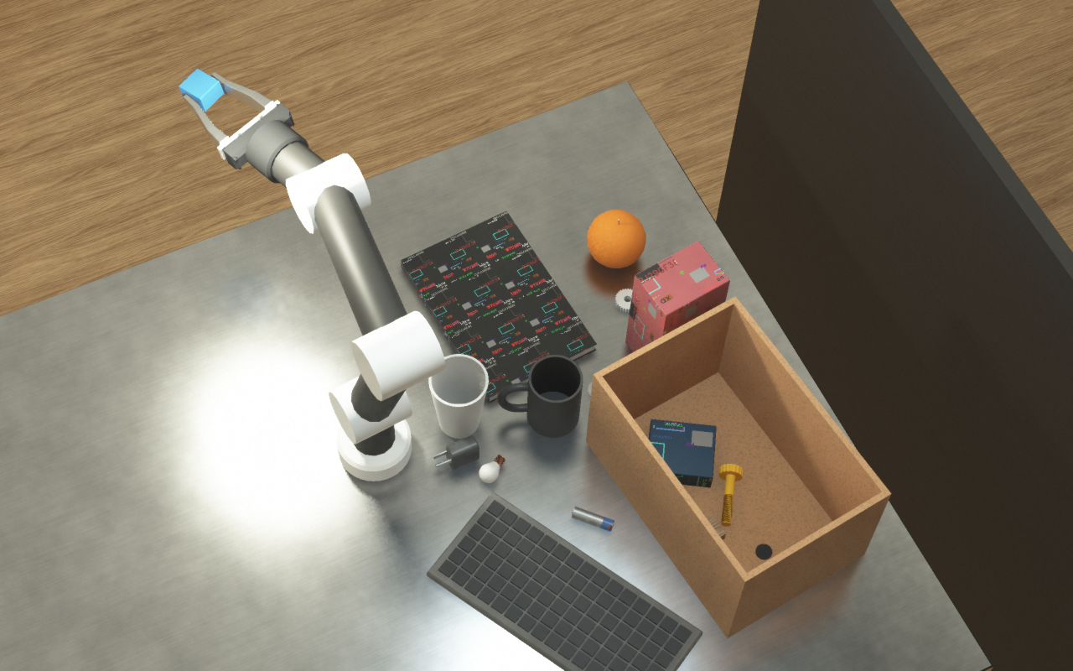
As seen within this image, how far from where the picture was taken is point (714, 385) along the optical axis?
239.4 cm

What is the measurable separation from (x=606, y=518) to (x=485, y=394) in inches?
8.09

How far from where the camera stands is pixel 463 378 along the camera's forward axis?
2326 millimetres

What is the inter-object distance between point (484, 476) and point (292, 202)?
1.309 ft

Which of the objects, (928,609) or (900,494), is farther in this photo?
(900,494)

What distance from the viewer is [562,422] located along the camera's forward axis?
2.32 m

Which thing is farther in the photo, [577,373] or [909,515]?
[909,515]

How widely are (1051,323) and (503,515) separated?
0.68 m

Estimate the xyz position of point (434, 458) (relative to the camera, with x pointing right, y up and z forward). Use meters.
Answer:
(-0.122, -0.147, 2.311)

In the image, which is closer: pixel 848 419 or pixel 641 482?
pixel 641 482

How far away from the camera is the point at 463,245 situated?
247.1cm

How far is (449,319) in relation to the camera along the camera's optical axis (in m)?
2.42

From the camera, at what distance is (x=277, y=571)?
225.8cm

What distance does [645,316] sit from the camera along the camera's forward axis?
231.8 centimetres

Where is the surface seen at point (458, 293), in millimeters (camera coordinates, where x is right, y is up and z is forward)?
(-98, 52, 2434)

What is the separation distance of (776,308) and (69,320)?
1.13 metres

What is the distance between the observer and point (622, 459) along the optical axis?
2.26 meters
